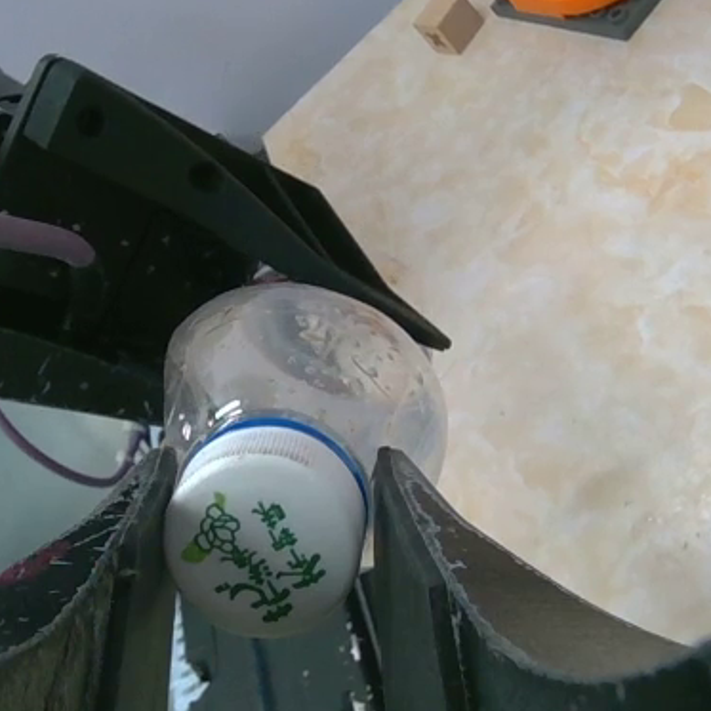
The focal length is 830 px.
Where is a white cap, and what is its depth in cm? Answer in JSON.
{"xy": [265, 509], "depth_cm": 12.4}
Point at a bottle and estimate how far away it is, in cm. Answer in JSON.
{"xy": [300, 378], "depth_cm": 17.3}
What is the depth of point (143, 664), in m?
0.102
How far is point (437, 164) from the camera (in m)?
0.545
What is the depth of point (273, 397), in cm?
16.7
